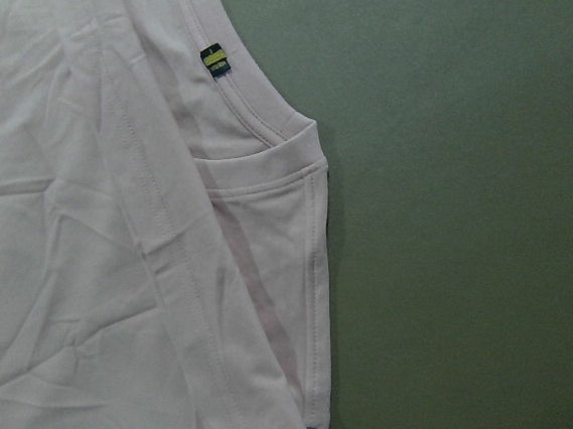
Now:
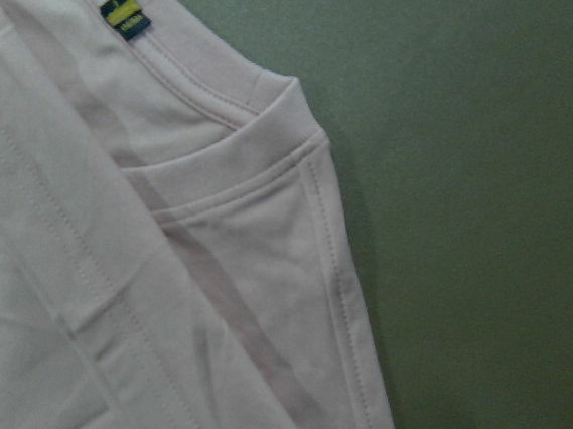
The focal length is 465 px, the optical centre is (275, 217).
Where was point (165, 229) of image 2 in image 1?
[213, 202]
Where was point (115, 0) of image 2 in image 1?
[211, 49]
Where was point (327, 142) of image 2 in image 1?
[326, 167]
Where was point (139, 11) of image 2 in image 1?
[224, 59]
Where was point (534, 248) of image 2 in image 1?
[447, 263]
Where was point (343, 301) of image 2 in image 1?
[315, 271]
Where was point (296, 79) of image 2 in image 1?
[315, 122]
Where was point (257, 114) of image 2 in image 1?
[285, 140]
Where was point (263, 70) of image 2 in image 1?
[295, 112]
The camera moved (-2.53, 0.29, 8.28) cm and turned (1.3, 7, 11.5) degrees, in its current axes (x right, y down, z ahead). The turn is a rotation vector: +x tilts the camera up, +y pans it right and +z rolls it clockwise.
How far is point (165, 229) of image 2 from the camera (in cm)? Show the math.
Match in image 1: (213, 202)
Lens distortion: small
Corrected for the turn = (213, 202) rotated by (-1.3, -7, -11.5) degrees = (154, 231)
Shift in x = 154 − 165 = -11 px
Pixels from centre = 154 − 275 = -121 px
Depth = (focal length × move right − pixels from centre × move ahead) ÷ shift = (465 × (-2.53) − (-121) × 8.28) ÷ (-11) = (-1176.45 − (-1001.88)) ÷ (-11) = -174.57 ÷ (-11) = 15.9 cm
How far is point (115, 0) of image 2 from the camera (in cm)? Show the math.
Match in image 1: (211, 49)
Lens distortion: small
Corrected for the turn = (211, 49) rotated by (-1.3, -7, -11.5) degrees = (121, 78)
Shift in y = 78 − 0 = 78 px
Pixels from centre = 78 − 217 = -139 px
Depth = (focal length × move down − pixels from centre × move ahead) ÷ shift = (465 × 0.29 − (-139) × 8.28) ÷ 78 = (134.85 − (-1150.92)) ÷ 78 = 1285.77 ÷ 78 = 16.5 cm
